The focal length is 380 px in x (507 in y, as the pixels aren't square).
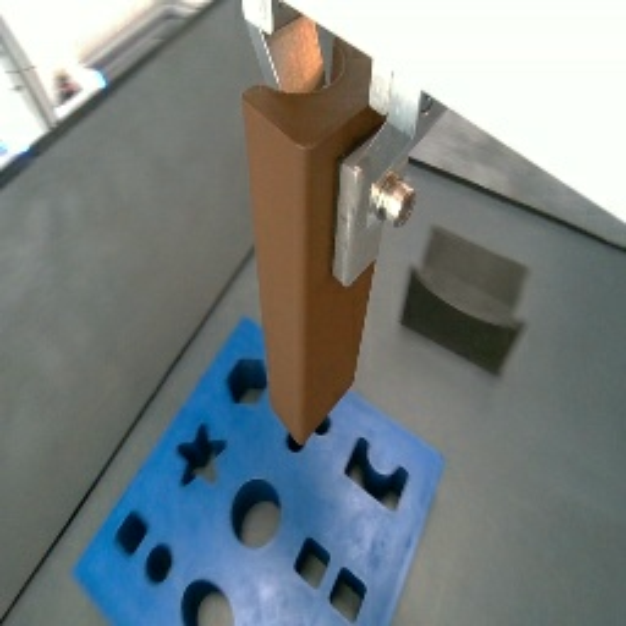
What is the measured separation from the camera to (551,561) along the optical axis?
34.5 cm

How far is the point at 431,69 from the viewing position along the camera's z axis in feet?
0.251

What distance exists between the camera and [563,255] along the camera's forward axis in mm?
508

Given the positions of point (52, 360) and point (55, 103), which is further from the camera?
point (55, 103)

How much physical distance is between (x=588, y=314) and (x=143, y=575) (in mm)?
527

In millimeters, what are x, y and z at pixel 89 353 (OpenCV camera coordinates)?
(-223, 29, 391)

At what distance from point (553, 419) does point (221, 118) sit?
1.573 ft

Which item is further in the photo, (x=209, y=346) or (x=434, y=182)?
(x=434, y=182)

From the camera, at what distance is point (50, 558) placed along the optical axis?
1.181 feet

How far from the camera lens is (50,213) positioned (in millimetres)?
377

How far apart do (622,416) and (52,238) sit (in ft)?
1.987

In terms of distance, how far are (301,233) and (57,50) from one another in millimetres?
570

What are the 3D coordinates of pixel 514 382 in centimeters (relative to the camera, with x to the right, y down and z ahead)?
(23.4, 5.6, 42.6)

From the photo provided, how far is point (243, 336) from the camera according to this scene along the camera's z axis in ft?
1.336

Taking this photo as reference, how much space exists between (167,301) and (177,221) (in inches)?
2.95

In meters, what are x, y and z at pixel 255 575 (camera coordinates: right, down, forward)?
(-0.040, 0.156, 0.304)

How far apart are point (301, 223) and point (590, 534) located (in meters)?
0.395

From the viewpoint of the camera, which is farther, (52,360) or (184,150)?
(184,150)

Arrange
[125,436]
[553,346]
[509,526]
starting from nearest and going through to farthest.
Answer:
[509,526]
[125,436]
[553,346]

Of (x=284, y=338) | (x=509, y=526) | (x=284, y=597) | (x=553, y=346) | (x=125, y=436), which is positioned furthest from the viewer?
(x=553, y=346)

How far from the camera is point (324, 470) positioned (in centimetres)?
34.0

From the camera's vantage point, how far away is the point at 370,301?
0.485 meters

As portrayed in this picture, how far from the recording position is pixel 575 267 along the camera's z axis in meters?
0.498
